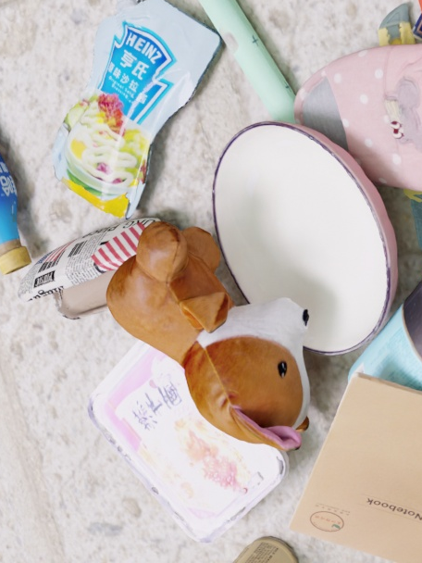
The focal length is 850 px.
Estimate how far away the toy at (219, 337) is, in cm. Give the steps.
Endpoints: (114, 273), (308, 425)
True size: about 19.5 cm
Apparent size = sqrt((308 - 114)^2 + (425 - 273)^2) = 246 px
Depth = focal length * true size / apparent size = 850 * 19.5 / 246 = 67.4 cm
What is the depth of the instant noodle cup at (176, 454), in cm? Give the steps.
Endpoints: (104, 377), (252, 507)
True size: about 17.7 cm
Apparent size = sqrt((252 - 104)^2 + (507 - 377)^2) = 197 px
Depth = focal length * true size / apparent size = 850 * 17.7 / 197 = 76.4 cm
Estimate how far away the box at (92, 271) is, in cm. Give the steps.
Endpoints: (22, 277), (159, 220)
True size: about 13.3 cm
Apparent size = sqrt((159 - 22)^2 + (277 - 220)^2) = 148 px
Depth = focal length * true size / apparent size = 850 * 13.3 / 148 = 76.4 cm
